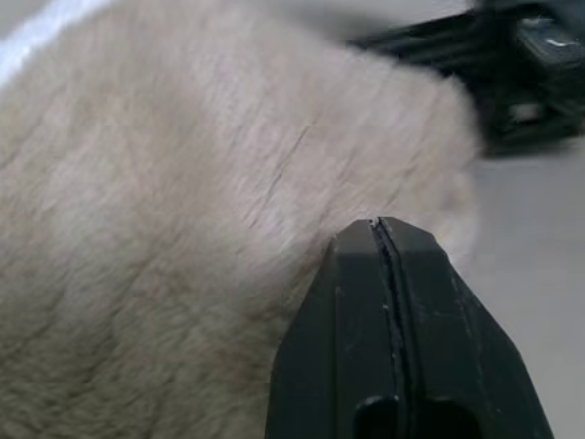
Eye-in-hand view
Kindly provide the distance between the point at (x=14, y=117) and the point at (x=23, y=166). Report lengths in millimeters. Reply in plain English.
approx 13 mm
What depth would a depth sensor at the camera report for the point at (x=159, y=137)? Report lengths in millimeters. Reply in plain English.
It's about 110 mm away.
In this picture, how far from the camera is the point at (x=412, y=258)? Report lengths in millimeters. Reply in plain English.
Its depth is about 77 mm.
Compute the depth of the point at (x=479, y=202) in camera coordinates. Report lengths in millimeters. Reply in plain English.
Close to 147 mm.
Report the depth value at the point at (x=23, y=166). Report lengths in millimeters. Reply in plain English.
The point at (x=23, y=166) sits about 100 mm away.
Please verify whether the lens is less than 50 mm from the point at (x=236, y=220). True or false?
false
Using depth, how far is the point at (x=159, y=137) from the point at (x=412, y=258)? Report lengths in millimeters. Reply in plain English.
Roughly 60 mm.
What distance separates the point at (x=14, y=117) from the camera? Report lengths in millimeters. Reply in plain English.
Approximately 106 mm.
